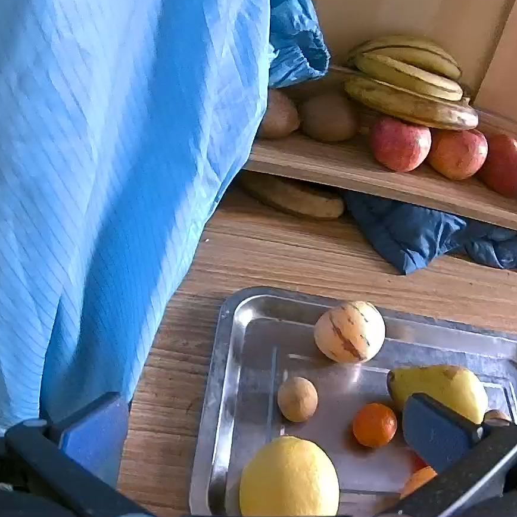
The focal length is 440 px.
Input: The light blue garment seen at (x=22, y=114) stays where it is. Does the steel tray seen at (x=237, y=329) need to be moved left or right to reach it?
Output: left
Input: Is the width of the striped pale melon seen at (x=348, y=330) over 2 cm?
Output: yes
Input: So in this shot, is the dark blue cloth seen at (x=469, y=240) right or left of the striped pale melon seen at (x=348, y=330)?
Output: right
